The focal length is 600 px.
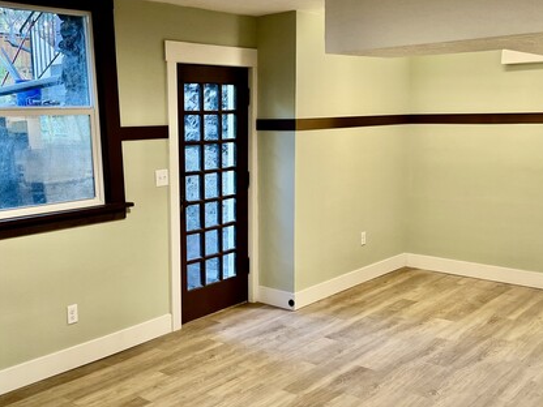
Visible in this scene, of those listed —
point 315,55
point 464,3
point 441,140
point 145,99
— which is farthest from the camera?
point 441,140

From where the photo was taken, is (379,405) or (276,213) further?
(276,213)

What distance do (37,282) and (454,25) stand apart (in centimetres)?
269

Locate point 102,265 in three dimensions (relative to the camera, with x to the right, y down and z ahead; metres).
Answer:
(-1.07, 0.39, 3.73)

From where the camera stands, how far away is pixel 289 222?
4717 mm

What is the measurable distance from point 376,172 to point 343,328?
170cm

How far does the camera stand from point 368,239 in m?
5.58

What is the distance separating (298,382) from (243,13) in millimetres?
2673

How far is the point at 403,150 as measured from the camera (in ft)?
19.4

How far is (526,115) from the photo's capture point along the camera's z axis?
208 inches

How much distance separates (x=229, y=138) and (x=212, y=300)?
126cm

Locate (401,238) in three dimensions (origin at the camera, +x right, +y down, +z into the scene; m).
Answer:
(1.26, 0.34, 6.05)

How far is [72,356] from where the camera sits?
3.60 metres

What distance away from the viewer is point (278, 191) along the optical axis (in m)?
4.74

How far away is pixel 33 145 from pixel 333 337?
2.36m

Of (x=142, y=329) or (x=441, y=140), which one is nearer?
(x=142, y=329)

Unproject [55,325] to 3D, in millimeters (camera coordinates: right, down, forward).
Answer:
(-1287, 729, 3486)

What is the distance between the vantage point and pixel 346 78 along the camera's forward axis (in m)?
5.08

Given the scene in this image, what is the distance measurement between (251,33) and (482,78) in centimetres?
214

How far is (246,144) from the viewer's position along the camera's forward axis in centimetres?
478

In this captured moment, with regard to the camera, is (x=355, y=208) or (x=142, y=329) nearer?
(x=142, y=329)

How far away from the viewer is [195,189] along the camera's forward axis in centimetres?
442

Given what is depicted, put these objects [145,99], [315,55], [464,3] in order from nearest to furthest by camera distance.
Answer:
1. [464,3]
2. [145,99]
3. [315,55]
